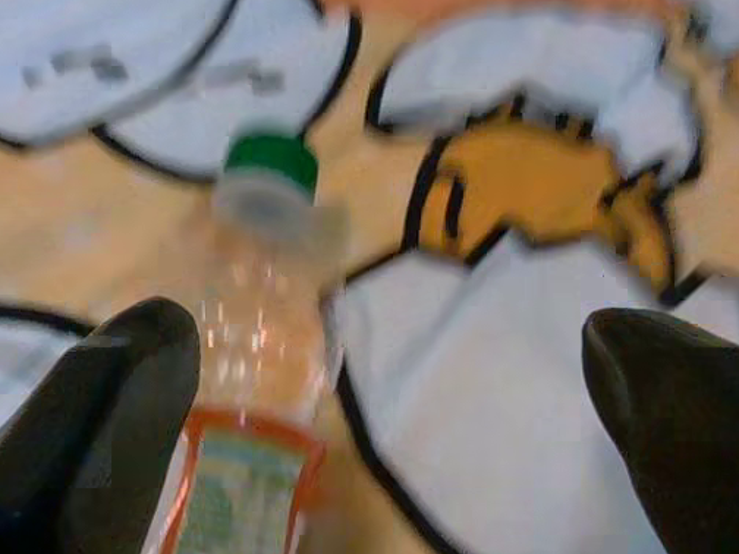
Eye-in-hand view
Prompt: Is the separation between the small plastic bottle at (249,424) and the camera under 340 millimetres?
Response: Yes

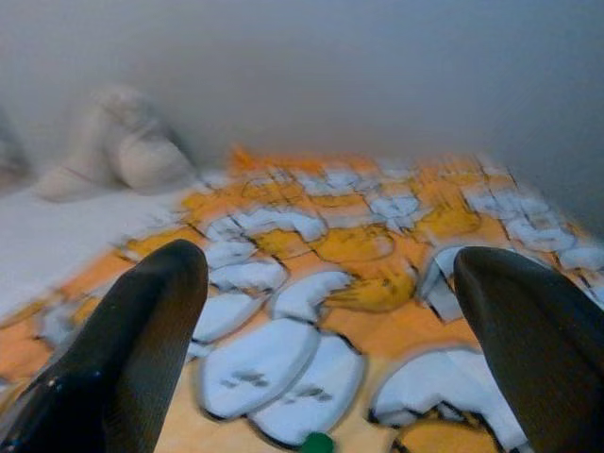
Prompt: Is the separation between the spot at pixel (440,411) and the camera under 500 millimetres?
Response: Yes

